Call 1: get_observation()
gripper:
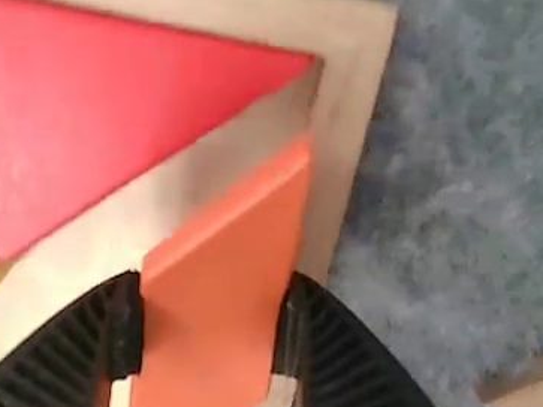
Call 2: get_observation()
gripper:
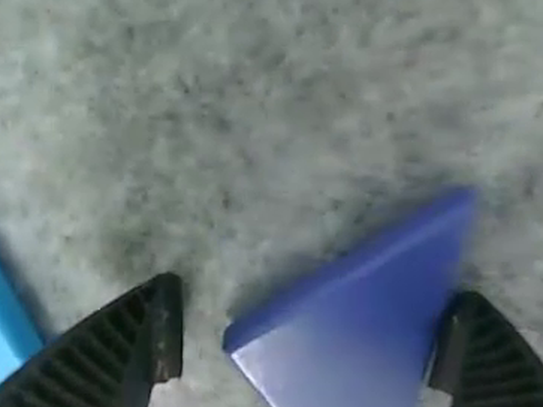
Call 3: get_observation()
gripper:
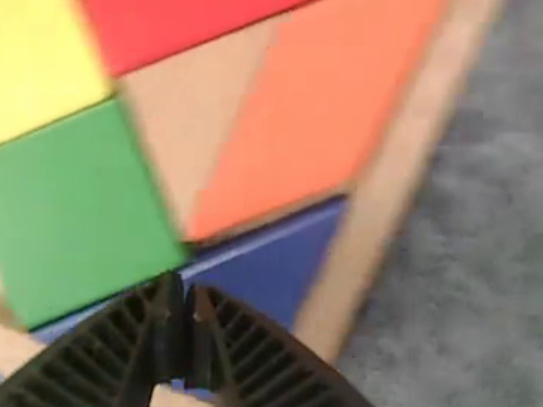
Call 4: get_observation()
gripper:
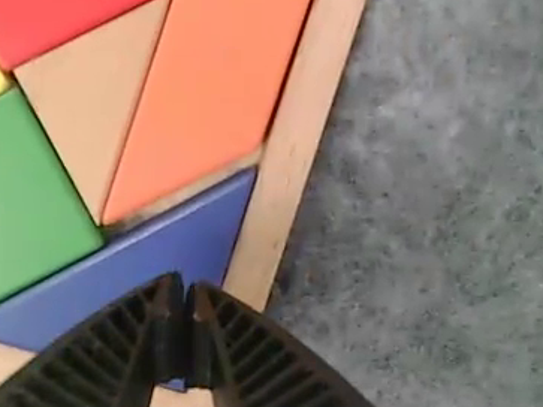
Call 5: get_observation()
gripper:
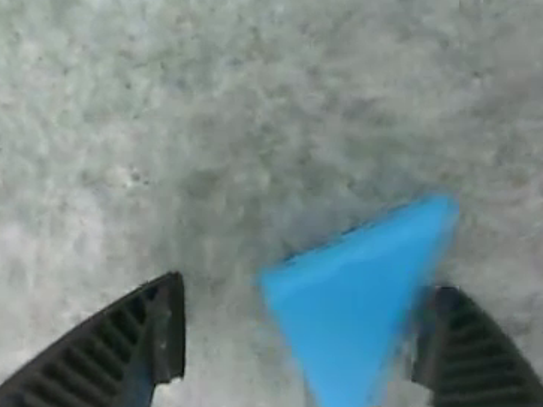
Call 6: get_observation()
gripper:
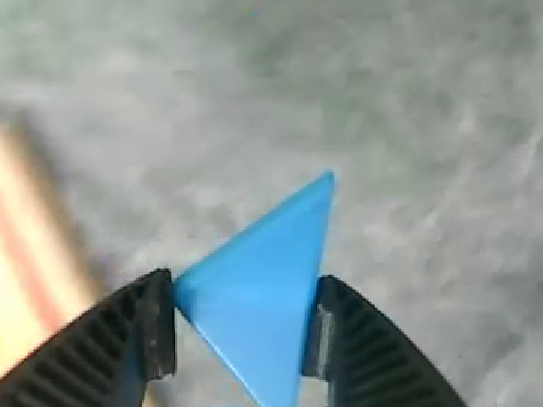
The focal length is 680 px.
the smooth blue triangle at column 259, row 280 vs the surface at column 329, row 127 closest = smooth blue triangle at column 259, row 280
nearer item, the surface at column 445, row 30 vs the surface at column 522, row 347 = surface at column 445, row 30
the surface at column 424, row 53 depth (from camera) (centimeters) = 14
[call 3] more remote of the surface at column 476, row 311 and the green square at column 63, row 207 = surface at column 476, row 311
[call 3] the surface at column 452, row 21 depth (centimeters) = 13
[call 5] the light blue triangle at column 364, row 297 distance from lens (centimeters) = 12
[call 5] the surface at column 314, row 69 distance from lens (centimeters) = 11
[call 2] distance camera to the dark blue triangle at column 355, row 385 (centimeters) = 11
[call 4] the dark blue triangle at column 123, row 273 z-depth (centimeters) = 14
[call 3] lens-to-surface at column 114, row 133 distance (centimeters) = 13
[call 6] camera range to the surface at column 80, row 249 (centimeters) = 16
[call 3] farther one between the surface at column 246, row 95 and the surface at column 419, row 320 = surface at column 419, row 320
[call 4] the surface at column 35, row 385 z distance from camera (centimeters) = 9
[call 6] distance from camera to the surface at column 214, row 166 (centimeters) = 16
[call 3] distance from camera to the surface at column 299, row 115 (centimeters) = 13
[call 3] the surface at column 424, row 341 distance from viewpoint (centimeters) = 15
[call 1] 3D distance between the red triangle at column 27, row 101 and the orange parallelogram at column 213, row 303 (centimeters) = 5
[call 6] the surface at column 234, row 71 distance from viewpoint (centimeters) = 14
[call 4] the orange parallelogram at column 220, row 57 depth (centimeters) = 13
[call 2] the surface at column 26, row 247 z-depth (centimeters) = 11
